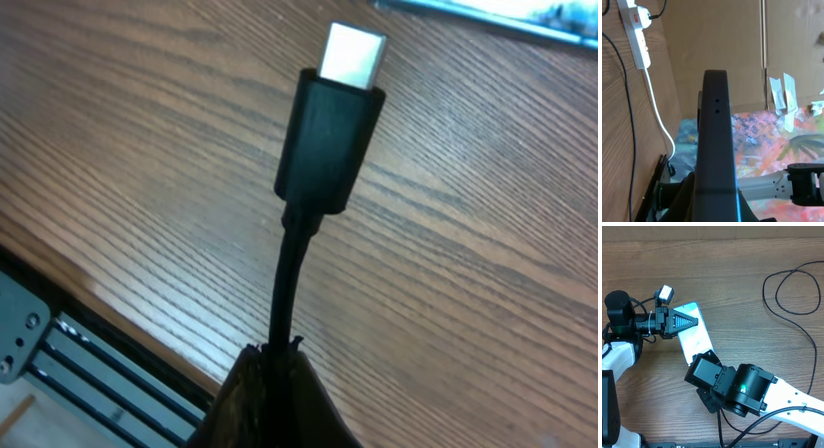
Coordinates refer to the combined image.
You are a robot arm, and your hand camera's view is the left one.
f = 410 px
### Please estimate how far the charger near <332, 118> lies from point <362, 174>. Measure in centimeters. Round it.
It comes to 17 cm.

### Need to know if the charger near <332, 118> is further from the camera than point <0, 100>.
no

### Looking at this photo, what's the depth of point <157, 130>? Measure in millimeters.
Its depth is about 258 mm.

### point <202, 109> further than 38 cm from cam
no

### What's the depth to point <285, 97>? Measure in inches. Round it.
I'd estimate 10 in.

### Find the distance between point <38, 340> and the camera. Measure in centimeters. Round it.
Estimated at 26 cm.

